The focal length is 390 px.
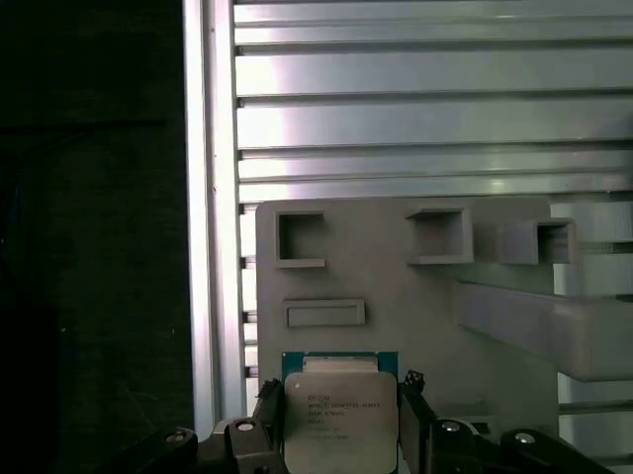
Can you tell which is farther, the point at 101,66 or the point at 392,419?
the point at 101,66

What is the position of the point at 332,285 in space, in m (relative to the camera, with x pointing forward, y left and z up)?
(0.283, -0.013, -0.031)

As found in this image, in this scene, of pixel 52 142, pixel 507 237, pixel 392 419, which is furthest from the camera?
pixel 52 142

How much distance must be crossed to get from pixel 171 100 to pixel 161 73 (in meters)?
0.08

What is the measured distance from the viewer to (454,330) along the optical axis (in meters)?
0.28

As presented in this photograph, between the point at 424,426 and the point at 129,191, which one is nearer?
the point at 424,426

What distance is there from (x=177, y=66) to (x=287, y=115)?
99.0 cm

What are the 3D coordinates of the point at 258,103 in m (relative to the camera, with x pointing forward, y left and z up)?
(0.295, 0.043, 0.105)

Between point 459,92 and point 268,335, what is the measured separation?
231 millimetres

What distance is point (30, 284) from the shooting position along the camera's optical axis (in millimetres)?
1095

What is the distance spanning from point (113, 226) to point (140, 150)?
0.23 m

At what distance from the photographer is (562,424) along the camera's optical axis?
290 mm

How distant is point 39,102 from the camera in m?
1.11

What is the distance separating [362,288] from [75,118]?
3.809 feet

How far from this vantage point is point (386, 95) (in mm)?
295

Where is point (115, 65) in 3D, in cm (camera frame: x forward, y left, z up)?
(111.2, 57.3, 50.7)

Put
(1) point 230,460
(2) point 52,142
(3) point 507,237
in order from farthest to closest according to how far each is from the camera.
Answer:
(2) point 52,142 > (3) point 507,237 > (1) point 230,460

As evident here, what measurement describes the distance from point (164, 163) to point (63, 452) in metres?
0.86

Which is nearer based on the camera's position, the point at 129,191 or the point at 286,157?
the point at 286,157

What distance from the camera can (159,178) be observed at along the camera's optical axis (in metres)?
1.10

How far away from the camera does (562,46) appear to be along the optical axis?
0.978 feet

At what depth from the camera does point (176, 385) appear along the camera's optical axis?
1.09 metres

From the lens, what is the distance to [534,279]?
28.8 centimetres
